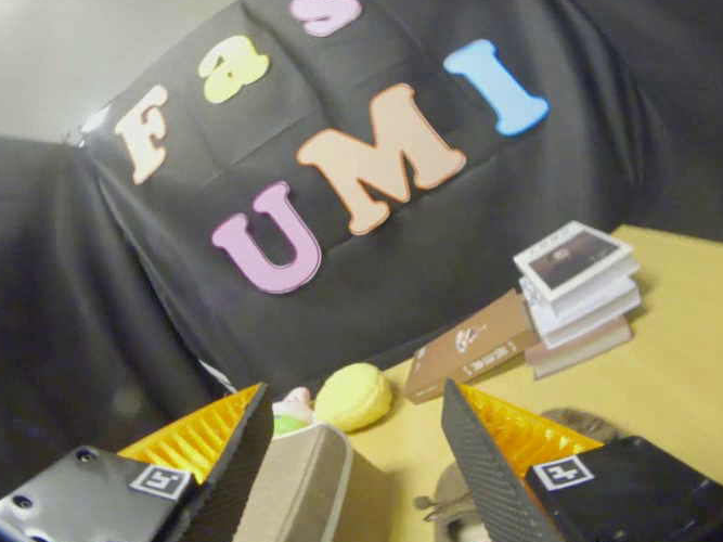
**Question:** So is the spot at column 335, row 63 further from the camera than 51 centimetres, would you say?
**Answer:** Yep

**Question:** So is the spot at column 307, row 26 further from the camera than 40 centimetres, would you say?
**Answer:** Yep

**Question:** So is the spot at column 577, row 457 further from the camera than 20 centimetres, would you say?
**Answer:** Nope

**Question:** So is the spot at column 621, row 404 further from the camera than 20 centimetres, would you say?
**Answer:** Yep

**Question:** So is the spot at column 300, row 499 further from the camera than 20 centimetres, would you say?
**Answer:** Yep

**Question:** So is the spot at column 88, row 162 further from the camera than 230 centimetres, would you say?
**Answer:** Nope

